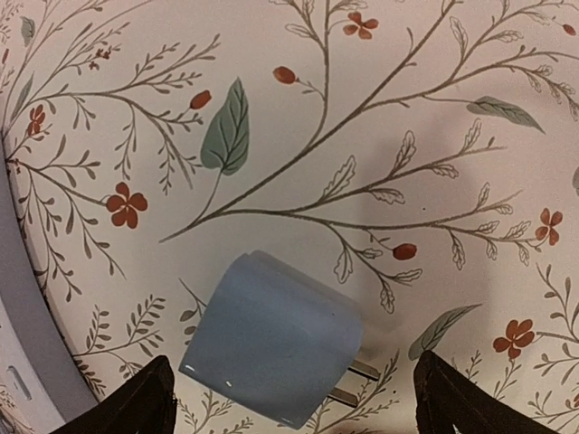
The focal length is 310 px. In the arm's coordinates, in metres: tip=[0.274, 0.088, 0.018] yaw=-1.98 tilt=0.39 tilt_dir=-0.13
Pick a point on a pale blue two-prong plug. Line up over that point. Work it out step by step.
Pale blue two-prong plug: pixel (272, 339)
Spot straight below the gripper: (294, 374)
Offset right in the picture ≈ -0.004 m
Offset up in the picture ≈ 0.019 m
Picture right, in the arm's axes = (cos(yaw), sin(yaw)) = (cos(-1.98), sin(-1.98)) = (-0.398, -0.917)
Picture up, in the arm's axes = (-sin(yaw), cos(yaw)) = (0.917, -0.398)
Move = offset right × picture right + offset up × picture up = -0.004 × (-0.398, -0.917) + 0.019 × (0.917, -0.398) = (0.019, -0.004) m
Target = tip + move = (0.274, 0.088) + (0.019, -0.004) = (0.293, 0.084) m
Distance to move = √(0.019² + (-0.004)²) = 0.019 m
Lined up to begin with (within 0.02 m)? 0.019 < 0.02, so yes
